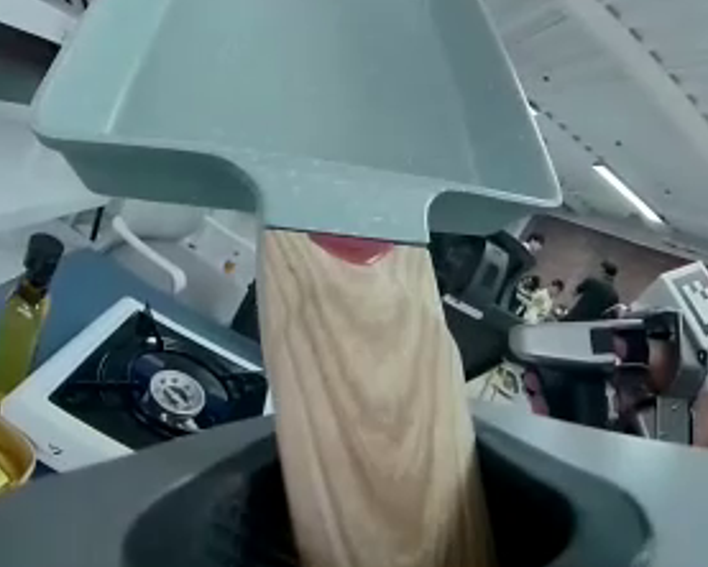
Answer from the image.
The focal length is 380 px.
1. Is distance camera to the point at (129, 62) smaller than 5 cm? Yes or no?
No
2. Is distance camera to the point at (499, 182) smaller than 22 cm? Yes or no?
Yes
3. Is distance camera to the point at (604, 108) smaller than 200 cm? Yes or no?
No
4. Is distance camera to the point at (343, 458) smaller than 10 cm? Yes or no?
Yes
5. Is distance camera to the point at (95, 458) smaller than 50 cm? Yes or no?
Yes
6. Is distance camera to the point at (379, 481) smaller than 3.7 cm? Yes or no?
No
